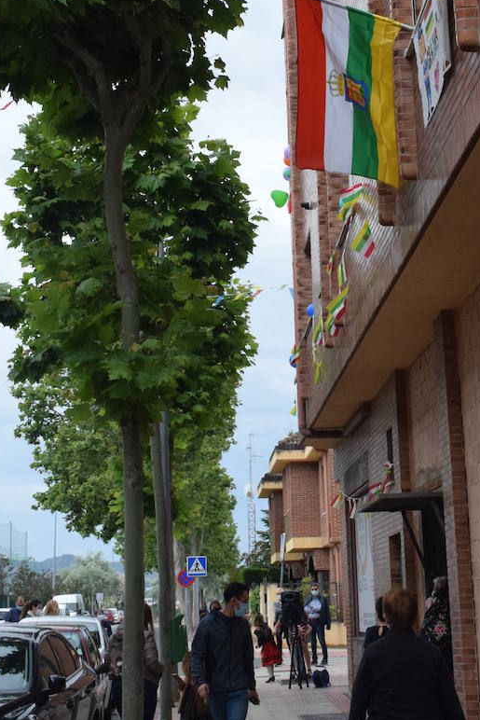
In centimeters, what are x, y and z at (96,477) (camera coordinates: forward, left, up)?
(4546, 487, -399)

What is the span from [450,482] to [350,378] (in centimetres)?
449

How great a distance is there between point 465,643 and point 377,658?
540cm

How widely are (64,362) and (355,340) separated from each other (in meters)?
6.28

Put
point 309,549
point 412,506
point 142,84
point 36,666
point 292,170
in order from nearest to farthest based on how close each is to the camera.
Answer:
point 142,84 < point 36,666 < point 412,506 < point 292,170 < point 309,549

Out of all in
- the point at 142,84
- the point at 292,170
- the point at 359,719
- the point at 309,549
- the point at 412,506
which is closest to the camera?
the point at 359,719

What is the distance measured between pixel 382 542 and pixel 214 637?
728cm

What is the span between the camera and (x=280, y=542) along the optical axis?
2640 inches

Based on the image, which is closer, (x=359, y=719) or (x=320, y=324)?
(x=359, y=719)

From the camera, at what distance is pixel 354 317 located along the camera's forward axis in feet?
48.1

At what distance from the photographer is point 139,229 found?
10.6m

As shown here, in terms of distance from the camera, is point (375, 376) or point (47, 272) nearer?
point (47, 272)

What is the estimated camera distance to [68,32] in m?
9.15

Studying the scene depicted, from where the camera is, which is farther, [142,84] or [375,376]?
[375,376]

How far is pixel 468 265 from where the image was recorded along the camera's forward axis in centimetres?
1096

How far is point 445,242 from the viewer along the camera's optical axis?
33.2 feet

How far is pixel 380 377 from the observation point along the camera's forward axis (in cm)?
1700

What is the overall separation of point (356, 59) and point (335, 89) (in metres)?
0.30

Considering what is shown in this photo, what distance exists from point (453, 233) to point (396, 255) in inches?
51.0

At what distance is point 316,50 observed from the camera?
9323 millimetres

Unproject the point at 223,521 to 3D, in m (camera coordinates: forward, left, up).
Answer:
(65.48, 0.81, -7.88)

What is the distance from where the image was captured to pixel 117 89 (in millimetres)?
10014

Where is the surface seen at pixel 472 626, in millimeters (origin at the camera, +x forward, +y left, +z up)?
(12370, -2145, -2452)
